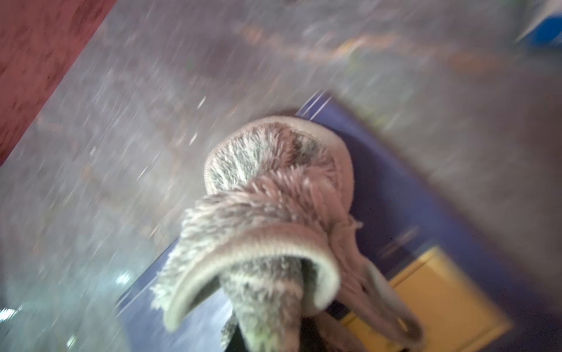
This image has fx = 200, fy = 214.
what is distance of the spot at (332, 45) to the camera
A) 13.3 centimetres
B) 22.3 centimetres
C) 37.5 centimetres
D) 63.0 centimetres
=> A
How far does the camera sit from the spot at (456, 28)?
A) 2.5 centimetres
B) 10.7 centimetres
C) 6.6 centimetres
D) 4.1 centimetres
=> B
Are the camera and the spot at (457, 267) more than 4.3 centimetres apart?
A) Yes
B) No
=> A
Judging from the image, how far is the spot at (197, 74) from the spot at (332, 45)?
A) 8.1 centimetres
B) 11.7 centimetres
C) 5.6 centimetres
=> B
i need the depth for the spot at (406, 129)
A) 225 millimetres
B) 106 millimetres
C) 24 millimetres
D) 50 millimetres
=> B
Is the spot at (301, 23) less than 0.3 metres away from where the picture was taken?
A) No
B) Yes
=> B
